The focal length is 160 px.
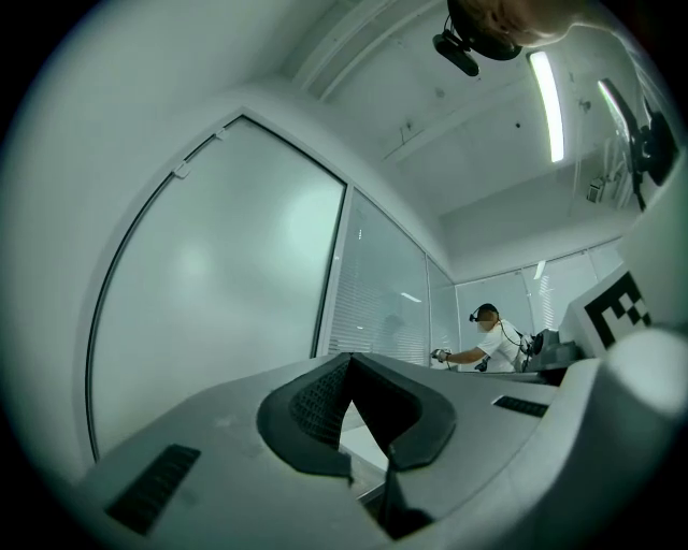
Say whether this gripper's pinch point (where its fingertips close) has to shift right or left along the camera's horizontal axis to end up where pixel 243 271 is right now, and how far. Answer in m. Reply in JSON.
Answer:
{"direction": "left", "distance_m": 0.433}

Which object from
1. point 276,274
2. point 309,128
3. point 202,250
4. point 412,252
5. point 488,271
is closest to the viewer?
point 202,250

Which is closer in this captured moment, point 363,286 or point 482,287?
point 363,286

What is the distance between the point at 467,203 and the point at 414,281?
8.102 ft

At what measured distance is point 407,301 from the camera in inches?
53.49

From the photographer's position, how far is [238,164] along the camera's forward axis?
2.126ft

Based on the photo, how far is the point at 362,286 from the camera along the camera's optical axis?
40.45 inches

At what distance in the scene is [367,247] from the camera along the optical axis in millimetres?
1142

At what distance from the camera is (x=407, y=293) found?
138.5 centimetres

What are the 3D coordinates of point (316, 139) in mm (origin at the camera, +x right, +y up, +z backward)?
(-238, 1060, -1046)

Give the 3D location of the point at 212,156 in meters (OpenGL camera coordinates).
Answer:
(-0.665, 0.584, -0.558)

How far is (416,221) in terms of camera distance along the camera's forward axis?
6.284 ft

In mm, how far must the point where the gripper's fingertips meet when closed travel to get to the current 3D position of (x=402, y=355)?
1275

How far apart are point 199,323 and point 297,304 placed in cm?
41.0

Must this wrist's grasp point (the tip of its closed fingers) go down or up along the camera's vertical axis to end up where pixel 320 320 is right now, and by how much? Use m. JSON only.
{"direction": "down", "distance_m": 0.173}

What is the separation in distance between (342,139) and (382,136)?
2.956ft

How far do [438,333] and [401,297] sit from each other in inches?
34.16

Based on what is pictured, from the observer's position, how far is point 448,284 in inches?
91.56

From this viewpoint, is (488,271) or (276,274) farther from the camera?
(488,271)

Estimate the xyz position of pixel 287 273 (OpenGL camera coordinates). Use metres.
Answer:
(-0.278, 0.004, -0.734)

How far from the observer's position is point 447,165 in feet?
6.662

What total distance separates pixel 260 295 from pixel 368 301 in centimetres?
64.4

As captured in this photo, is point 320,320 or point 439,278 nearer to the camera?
point 320,320

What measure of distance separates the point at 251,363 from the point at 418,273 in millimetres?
1602

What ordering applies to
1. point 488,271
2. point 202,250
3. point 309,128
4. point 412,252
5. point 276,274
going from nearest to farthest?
point 202,250 → point 276,274 → point 309,128 → point 412,252 → point 488,271

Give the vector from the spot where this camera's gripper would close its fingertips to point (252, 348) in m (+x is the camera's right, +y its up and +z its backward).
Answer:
(-0.384, -0.241, -0.449)

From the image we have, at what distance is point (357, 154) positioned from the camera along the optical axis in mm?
1387
